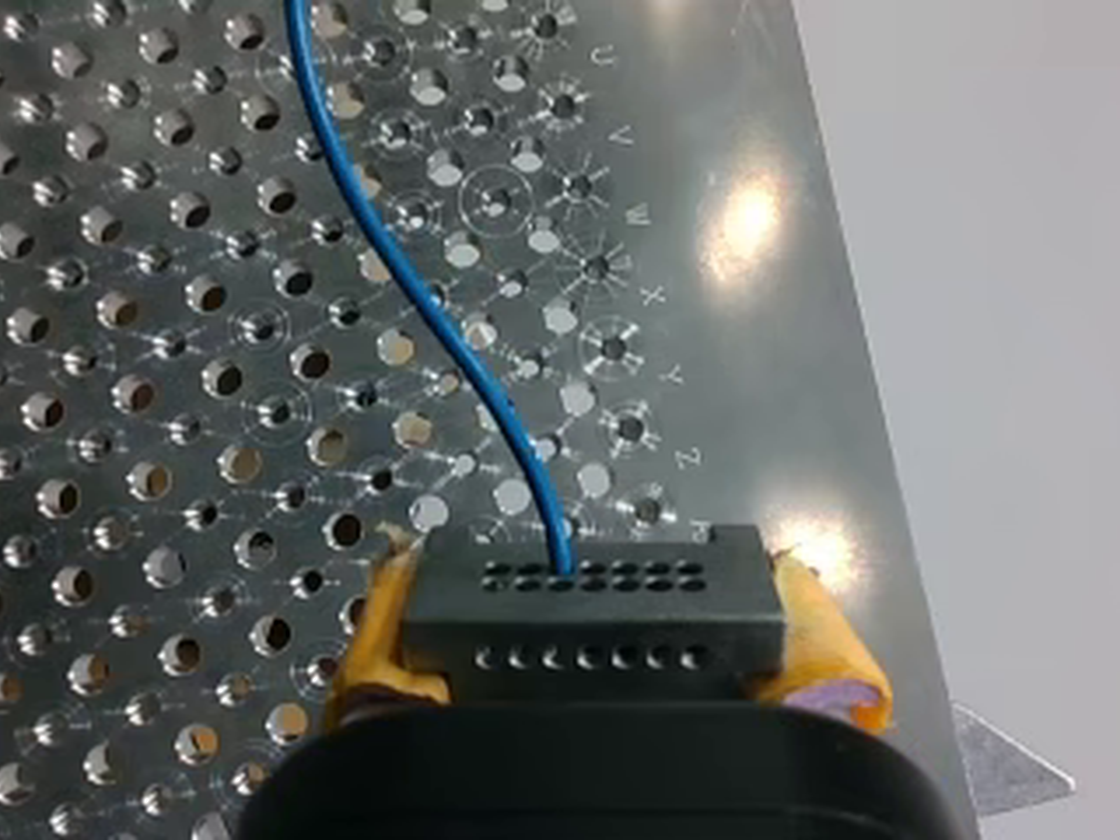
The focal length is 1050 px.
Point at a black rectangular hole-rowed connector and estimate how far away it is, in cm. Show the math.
Location: (656, 628)
Edges: (403, 617), (781, 612)
Size in the image = sqrt((781 - 403)**2 + (617 - 612)**2) = 378 px
True size ~ 3.9 cm
Distance = focal length * true size / size in the image = 1050 * 3.9 / 378 = 10.8 cm
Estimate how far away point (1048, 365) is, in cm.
27.1
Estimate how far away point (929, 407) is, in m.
0.268
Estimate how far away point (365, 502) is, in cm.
24.4
